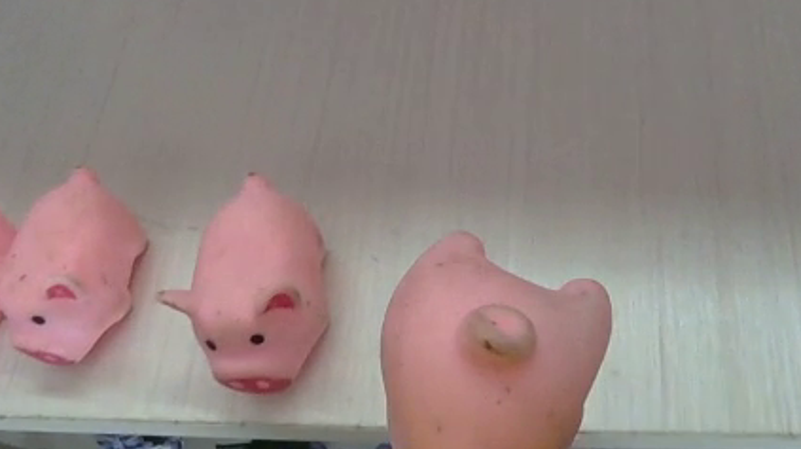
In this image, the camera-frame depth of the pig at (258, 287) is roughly 6.4 inches.
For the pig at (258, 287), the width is 1.4 inches.
